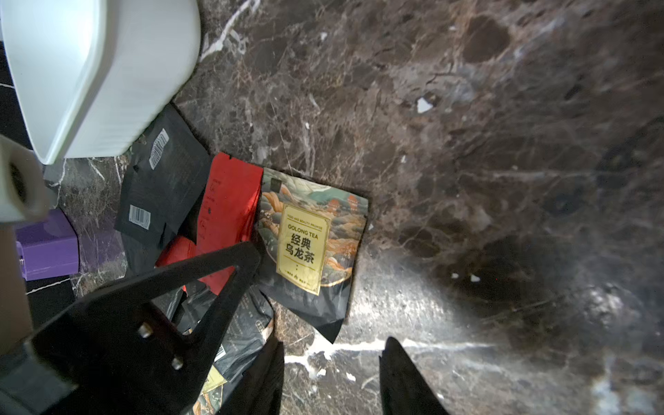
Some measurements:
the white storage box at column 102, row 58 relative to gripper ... 13 cm left / 10 cm up / 10 cm forward.
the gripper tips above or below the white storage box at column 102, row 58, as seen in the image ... Below.
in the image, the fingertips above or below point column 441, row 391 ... Above.
